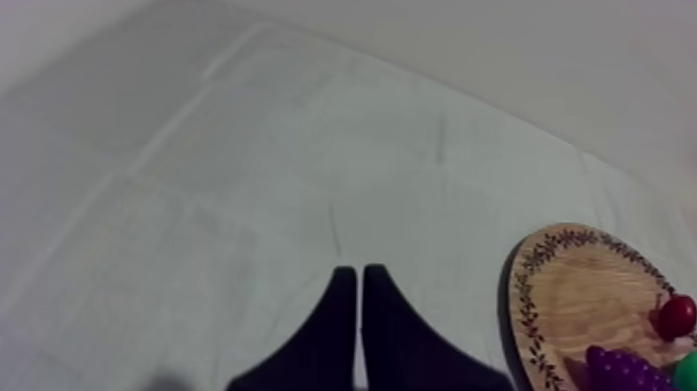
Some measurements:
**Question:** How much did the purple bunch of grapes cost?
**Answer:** The photo can't show that.

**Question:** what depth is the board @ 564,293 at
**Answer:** about 39.1 cm

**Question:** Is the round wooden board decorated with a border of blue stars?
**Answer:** No, its border is a leafy vine pattern.

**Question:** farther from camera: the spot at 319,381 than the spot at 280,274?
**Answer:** no

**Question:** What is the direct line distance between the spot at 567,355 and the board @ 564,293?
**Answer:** about 7.7 cm

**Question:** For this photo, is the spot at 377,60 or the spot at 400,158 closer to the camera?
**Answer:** the spot at 400,158

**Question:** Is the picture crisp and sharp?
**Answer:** No, it looks soft and somewhat blurry.

